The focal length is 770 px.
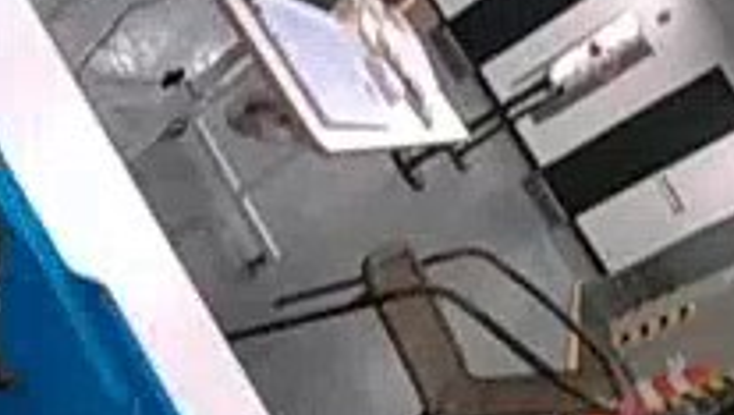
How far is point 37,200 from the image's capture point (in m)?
0.36

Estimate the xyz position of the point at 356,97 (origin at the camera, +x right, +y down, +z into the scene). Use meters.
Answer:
(-0.022, -0.174, 1.254)

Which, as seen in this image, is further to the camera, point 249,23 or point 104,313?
point 249,23

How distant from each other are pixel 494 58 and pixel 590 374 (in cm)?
765.8

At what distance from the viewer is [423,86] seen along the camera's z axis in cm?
183.4

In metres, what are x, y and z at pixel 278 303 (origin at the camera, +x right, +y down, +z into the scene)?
(-0.261, 0.279, 2.224)

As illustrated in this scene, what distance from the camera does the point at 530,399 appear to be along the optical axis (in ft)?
5.58

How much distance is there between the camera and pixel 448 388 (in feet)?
5.95

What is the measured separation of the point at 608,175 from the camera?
377.15 inches

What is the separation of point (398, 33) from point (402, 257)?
540 millimetres

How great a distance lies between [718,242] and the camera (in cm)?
961.6

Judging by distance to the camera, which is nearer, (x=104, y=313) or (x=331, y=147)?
(x=104, y=313)

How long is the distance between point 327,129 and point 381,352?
1802 mm

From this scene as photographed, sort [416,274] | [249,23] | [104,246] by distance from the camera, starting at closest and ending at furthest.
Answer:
1. [104,246]
2. [249,23]
3. [416,274]

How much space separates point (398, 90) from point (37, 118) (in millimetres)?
1218

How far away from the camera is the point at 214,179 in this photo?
2356 mm

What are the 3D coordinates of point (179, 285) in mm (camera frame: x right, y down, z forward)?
(-108, 45, 432)

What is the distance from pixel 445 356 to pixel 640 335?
634.1cm

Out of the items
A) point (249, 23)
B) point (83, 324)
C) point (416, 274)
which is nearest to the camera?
point (83, 324)

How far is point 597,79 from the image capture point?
30.225ft

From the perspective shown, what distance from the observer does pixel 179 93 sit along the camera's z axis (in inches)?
45.57

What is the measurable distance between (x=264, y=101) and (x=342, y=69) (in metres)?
0.24
